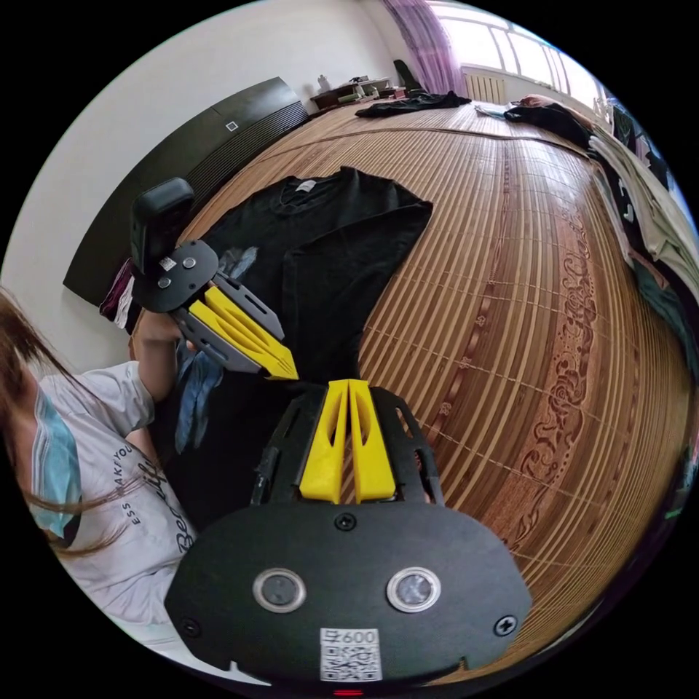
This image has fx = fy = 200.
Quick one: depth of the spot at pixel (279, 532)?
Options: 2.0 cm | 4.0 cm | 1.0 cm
4.0 cm
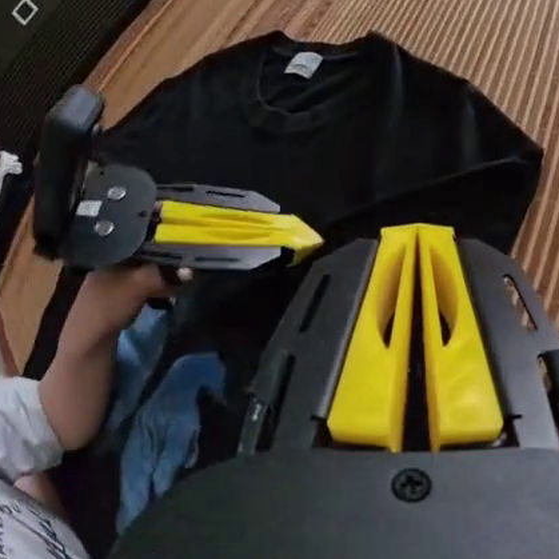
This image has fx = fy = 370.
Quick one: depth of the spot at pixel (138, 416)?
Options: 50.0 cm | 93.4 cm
50.0 cm
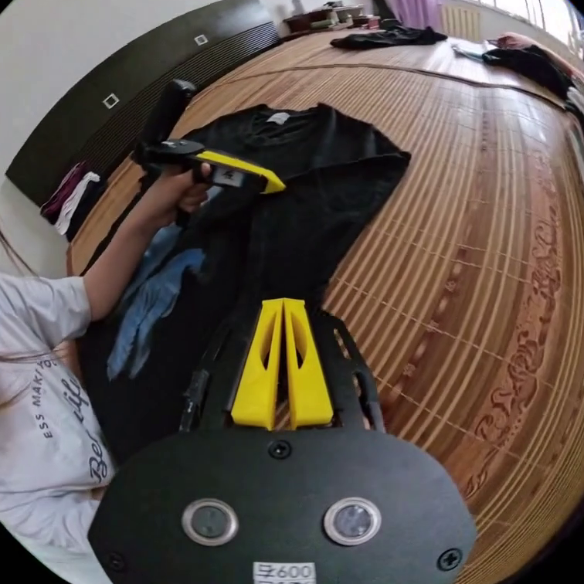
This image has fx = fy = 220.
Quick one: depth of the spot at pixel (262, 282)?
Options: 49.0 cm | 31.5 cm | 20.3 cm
31.5 cm
